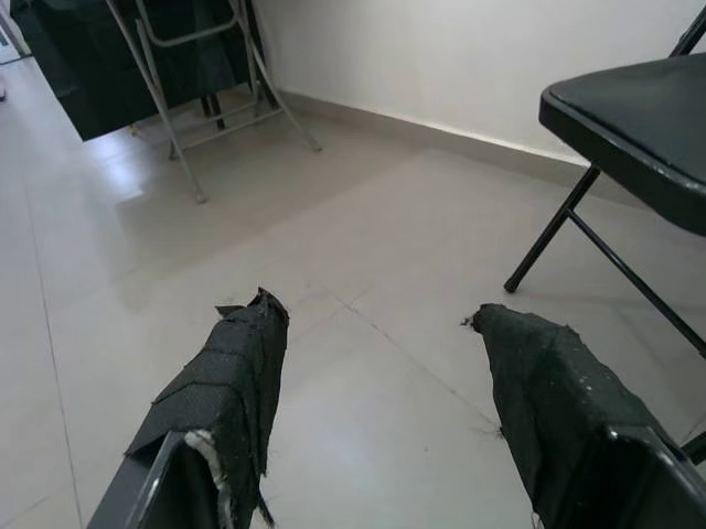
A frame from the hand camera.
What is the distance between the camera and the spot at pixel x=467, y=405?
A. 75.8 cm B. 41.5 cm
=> A. 75.8 cm
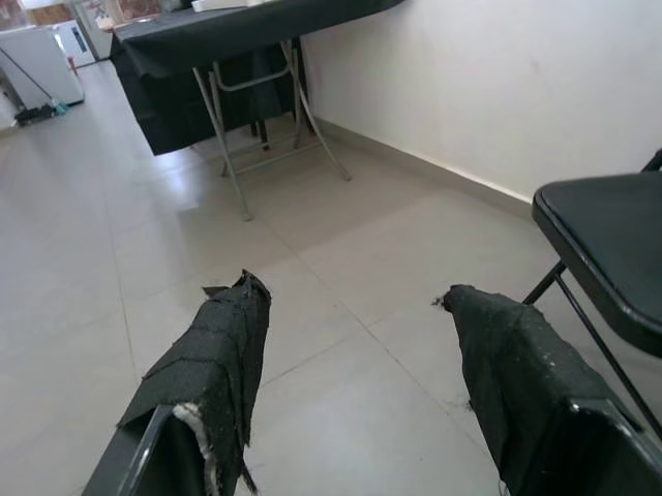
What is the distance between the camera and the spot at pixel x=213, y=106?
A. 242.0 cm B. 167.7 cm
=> B. 167.7 cm
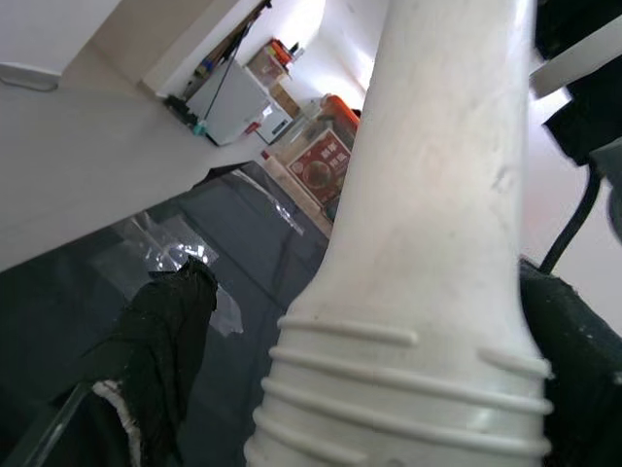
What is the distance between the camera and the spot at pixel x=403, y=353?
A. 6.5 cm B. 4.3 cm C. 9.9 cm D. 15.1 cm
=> A. 6.5 cm
